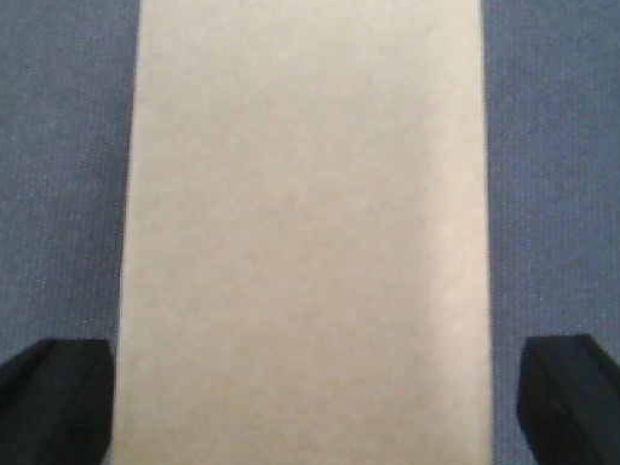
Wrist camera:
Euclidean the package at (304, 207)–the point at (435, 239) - 2.0 centimetres
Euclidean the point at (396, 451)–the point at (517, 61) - 20.5 centimetres
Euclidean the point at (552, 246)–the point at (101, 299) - 17.8 centimetres
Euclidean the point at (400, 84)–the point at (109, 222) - 17.4 centimetres
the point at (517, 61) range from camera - 24.8 centimetres
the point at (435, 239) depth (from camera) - 8.9 centimetres
